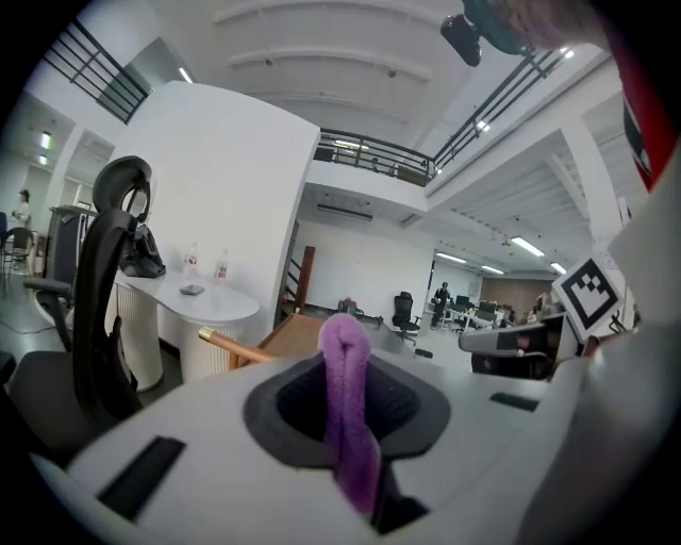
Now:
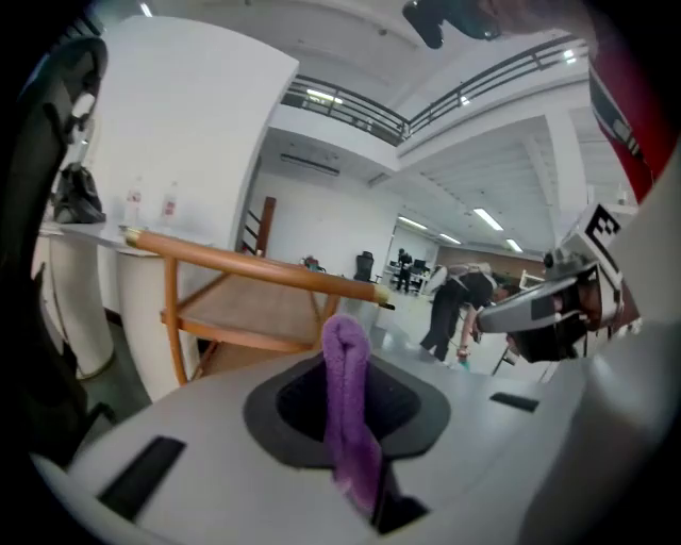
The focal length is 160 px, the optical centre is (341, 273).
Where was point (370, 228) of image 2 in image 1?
[407, 268]
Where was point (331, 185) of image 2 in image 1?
[365, 230]
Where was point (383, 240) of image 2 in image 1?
[421, 278]
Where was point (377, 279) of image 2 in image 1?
[416, 320]
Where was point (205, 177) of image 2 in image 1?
[251, 244]
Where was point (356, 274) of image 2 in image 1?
[395, 315]
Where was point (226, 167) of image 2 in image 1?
[268, 236]
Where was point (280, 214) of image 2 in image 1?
[319, 260]
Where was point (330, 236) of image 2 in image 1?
[367, 279]
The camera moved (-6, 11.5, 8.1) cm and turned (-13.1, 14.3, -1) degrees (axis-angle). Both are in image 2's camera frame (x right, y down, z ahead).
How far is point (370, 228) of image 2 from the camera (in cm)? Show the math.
Same point in image 1: (407, 268)
Lens distortion: small
Corrected for the turn = (407, 268) rotated by (13.1, -14.3, 1) degrees = (365, 233)
Shift in x = 365 - 370 = -5 px, too small to triangulate
Depth ≈ 371.9 cm
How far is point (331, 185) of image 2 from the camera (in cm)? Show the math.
Same point in image 1: (365, 230)
Lens distortion: small
Corrected for the turn = (365, 230) rotated by (13.1, -14.3, 1) degrees = (326, 188)
Shift in x = 326 - 331 = -5 px, too small to triangulate
Depth ≈ 323.0 cm
